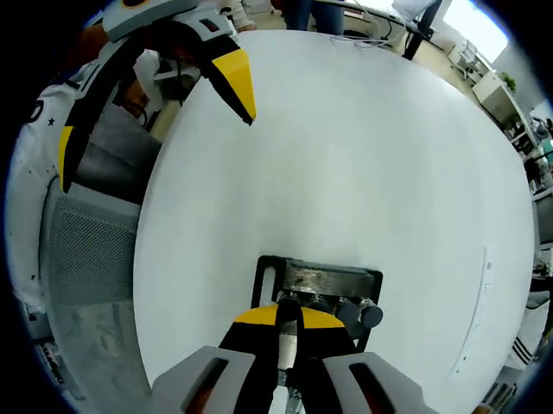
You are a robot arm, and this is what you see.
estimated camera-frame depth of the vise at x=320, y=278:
141 millimetres
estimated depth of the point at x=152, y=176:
207 millimetres
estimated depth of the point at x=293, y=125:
211 millimetres
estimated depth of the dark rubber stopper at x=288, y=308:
116 millimetres
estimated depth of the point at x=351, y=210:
193 millimetres
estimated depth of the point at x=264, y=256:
183 millimetres
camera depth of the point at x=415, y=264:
182 millimetres
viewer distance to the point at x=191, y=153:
209 millimetres
